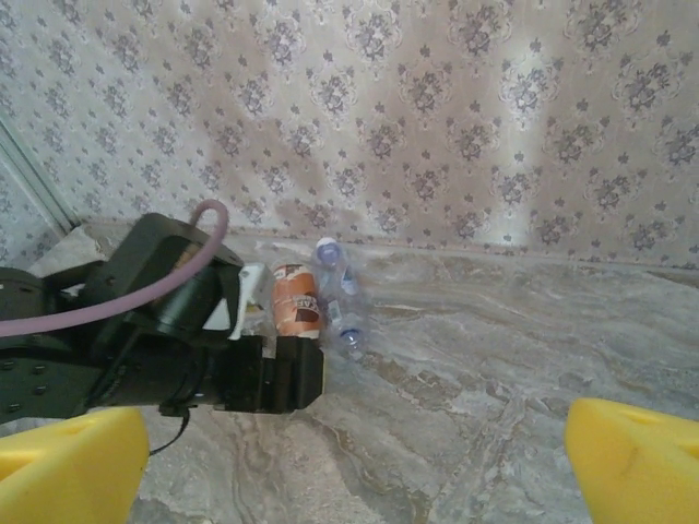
**Question:** Determine whether point (33,461) or the wallpapered back wall at (437,109) is closer to the camera.
**Answer:** Point (33,461) is closer.

**Question:** In three-dimensional space, how far apart are the wallpapered back wall at (437,109) and point (538,390)?
**Answer:** It's about 34.3 centimeters.

**Question:** How far is point (646,38) from where the picture was taken?
**Answer:** Estimated at 41.7 centimeters.

**Question:** camera to point (140,214) distance pls
**Answer:** It's 79.6 centimeters away.

**Question:** Of point (585,239) and point (125,391), which lies nearer to the camera?
**Answer:** Should be point (125,391).

**Question:** Estimate the distance between the camera and point (538,390).
**Answer:** The depth is 45.2 centimeters.

